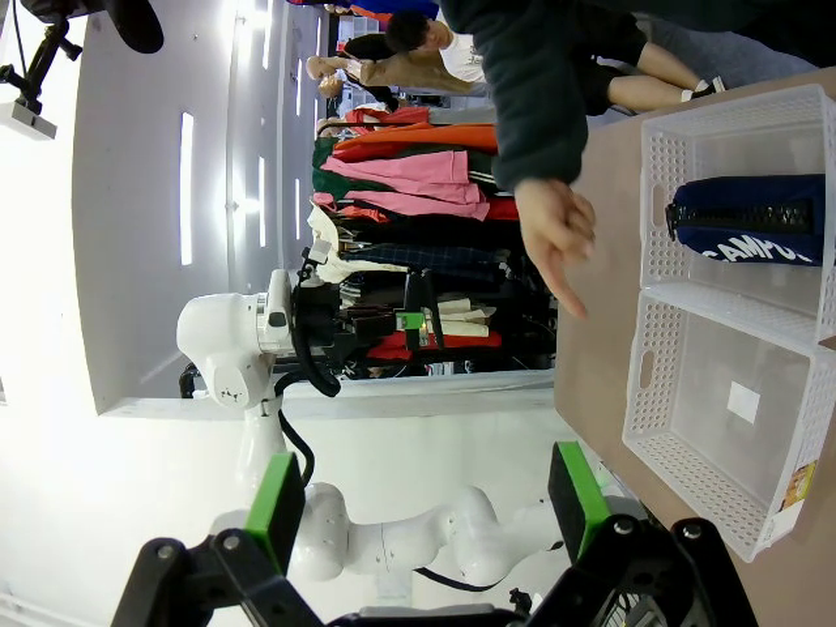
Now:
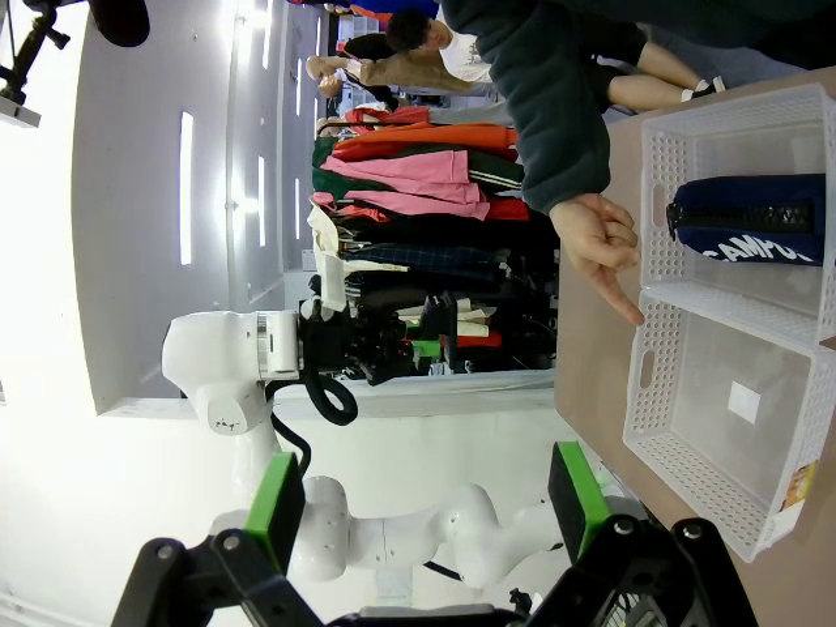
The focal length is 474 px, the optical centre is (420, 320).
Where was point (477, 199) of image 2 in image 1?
[477, 199]
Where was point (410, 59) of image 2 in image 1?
[410, 59]
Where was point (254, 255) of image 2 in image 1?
[254, 255]
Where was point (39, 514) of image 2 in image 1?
[39, 514]
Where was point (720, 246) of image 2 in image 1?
[719, 246]
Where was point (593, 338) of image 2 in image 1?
[593, 339]
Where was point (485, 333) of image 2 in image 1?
[484, 333]
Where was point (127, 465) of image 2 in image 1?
[127, 465]
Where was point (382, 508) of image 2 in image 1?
[382, 509]
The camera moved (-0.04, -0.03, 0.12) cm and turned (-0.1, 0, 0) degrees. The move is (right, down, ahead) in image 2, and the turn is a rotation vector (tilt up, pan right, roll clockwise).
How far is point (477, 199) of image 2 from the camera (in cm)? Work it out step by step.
Same point in image 1: (477, 199)
Lens distortion: small
Corrected for the turn = (477, 199) rotated by (0.1, 0, 0) degrees = (477, 198)
Shift in y = 198 − 199 = -1 px, too small to triangulate
Estimated depth ≈ 176.1 cm
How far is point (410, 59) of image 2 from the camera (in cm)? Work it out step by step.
Same point in image 1: (410, 59)
Lens distortion: too large to triangulate
Estimated depth ≈ 253.6 cm
